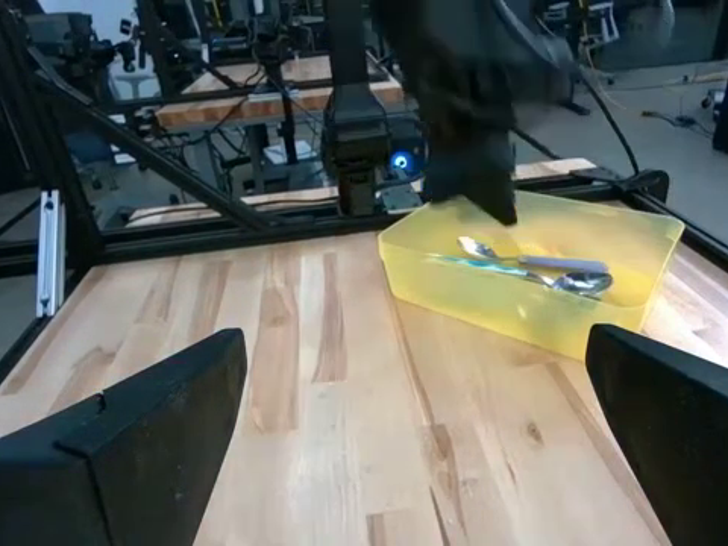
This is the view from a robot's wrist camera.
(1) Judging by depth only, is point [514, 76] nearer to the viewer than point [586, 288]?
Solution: Yes.
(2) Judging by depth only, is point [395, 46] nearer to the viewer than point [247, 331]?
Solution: Yes.
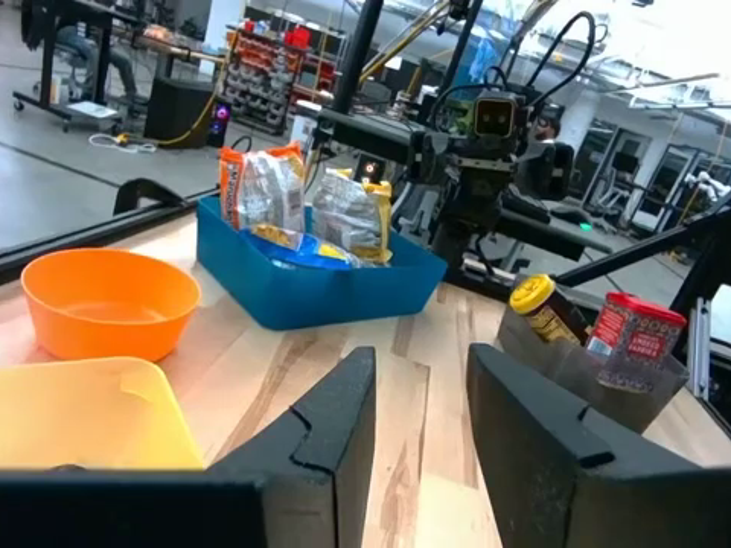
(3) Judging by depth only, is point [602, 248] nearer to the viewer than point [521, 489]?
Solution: No.
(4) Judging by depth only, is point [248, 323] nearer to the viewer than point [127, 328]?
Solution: No.
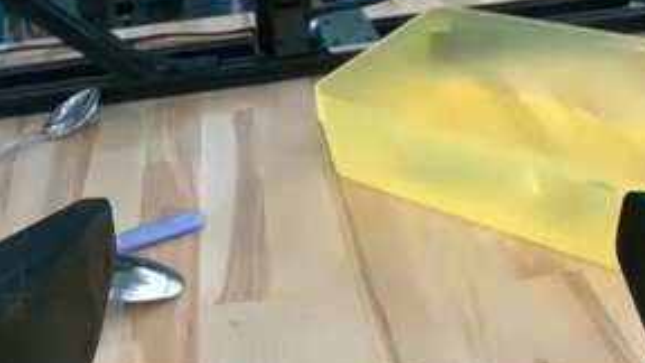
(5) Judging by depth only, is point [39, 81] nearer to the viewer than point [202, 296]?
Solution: No.
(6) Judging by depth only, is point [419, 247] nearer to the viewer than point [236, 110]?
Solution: Yes.
